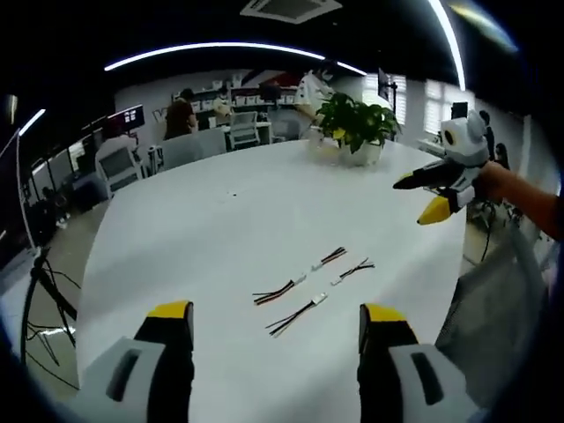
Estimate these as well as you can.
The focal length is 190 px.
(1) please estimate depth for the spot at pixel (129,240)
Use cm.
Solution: 37.9 centimetres
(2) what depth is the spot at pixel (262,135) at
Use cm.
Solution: 316.7 centimetres
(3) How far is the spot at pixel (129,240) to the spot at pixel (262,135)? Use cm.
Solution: 320.4 centimetres
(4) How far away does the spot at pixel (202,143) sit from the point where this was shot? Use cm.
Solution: 117.5 centimetres
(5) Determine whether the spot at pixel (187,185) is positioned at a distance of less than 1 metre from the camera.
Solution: yes
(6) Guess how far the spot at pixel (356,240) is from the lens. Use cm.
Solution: 36.2 centimetres
